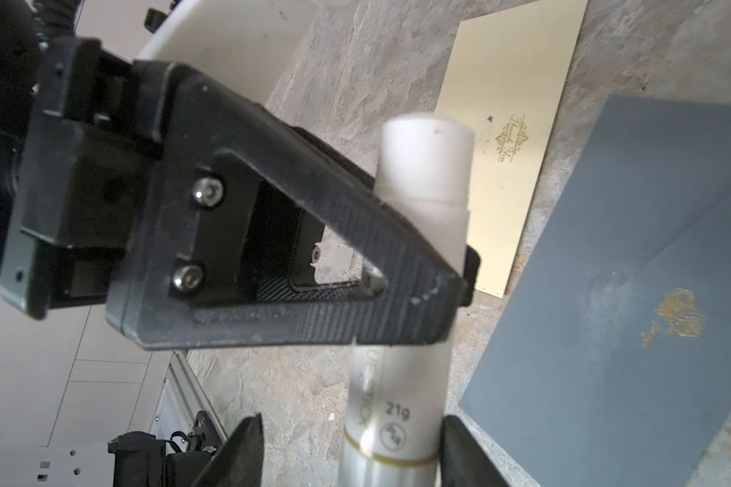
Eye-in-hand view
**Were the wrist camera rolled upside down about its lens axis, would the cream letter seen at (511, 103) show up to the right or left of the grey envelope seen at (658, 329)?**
right

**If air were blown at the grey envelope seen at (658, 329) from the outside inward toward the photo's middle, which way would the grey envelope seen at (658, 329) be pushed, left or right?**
left

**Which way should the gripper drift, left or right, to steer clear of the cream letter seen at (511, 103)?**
left

